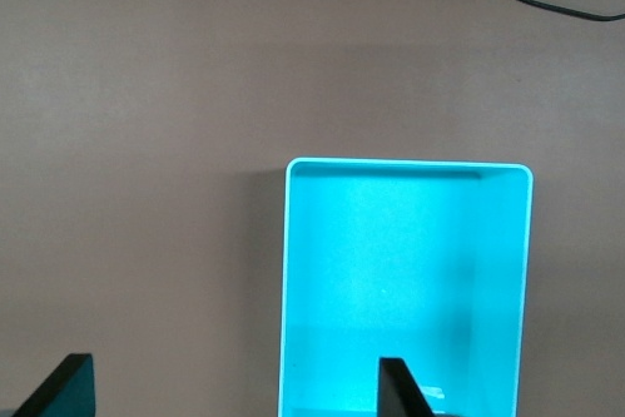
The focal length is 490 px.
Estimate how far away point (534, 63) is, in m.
0.56
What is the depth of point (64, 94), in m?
0.58
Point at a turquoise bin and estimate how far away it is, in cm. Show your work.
Pixel: (407, 251)
Edge pixels: (281, 311), (521, 319)
Size in the image = √((521 - 281)² + (319 - 311)²) = 240 px
Physical size ≈ 26.3 cm
Depth = focal length · physical size / size in the image = 490 · 26.3 / 240 = 53.7 cm
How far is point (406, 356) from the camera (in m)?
0.59
